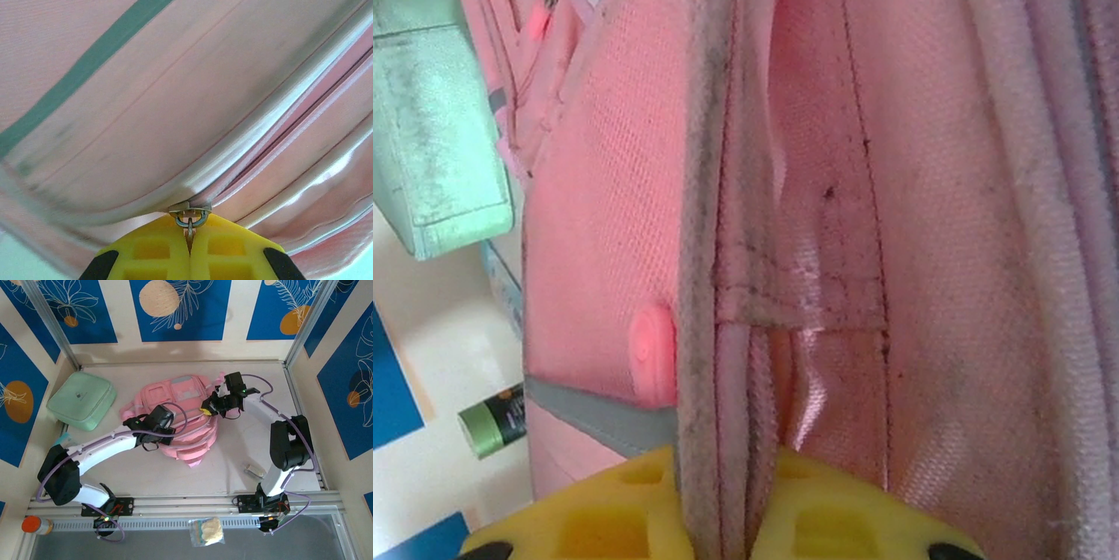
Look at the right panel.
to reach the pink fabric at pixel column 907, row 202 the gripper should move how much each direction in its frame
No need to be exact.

right by 0.03 metres / up by 0.04 metres / forward by 0.02 metres

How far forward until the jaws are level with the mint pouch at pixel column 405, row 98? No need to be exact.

0.38 metres

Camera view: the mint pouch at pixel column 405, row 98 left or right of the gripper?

left

